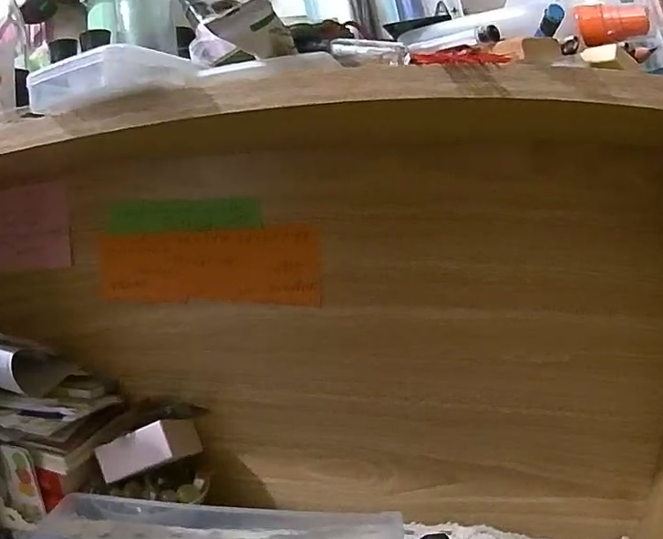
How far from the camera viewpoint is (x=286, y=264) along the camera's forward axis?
467mm

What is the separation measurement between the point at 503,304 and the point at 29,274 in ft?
1.456

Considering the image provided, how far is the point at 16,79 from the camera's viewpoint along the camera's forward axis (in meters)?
0.308

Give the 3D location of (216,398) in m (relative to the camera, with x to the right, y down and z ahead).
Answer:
(-0.104, 0.116, 0.494)

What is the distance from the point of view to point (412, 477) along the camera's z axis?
472mm

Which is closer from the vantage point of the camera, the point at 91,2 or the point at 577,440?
the point at 91,2

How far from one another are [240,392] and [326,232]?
163 mm

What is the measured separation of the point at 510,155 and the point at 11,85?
0.354 m

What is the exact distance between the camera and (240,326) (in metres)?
0.481

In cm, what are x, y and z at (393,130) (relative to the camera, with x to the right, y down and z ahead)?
(4.2, -8.8, 35.1)

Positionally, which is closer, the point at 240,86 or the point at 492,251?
the point at 240,86

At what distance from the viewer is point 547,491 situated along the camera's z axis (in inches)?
17.78

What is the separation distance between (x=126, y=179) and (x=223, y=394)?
21.4 cm

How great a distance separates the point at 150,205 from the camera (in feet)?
1.568

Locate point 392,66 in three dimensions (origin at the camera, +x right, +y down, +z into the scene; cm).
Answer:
(2.9, -8.5, 22.6)

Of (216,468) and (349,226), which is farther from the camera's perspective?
(216,468)

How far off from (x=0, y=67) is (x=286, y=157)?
0.751ft

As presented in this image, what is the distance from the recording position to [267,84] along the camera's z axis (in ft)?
0.769

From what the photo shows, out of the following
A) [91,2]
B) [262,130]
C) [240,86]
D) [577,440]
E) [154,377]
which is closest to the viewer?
[240,86]

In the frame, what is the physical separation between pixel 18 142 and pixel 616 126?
0.312m

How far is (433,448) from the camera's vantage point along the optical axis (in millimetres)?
467

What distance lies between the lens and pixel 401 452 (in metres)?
0.471

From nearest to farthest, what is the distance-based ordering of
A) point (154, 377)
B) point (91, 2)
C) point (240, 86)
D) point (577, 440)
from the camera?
point (240, 86), point (91, 2), point (577, 440), point (154, 377)
